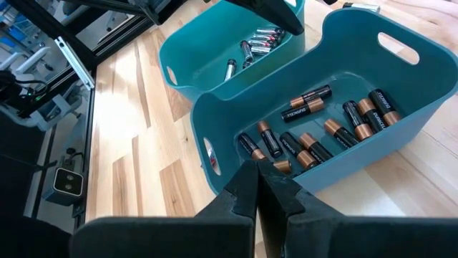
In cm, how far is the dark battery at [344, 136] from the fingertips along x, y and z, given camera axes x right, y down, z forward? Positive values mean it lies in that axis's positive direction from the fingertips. 10.4, -1.3, 12.4
